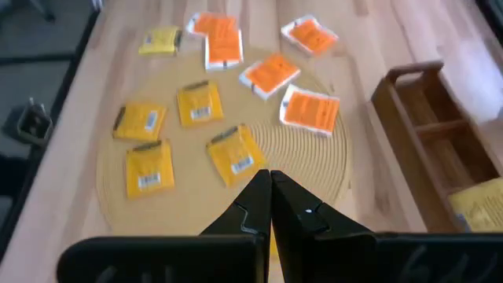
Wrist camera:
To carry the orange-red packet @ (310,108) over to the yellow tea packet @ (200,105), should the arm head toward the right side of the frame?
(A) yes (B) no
B
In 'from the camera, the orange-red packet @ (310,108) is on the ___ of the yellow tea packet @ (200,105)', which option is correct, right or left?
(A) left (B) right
B
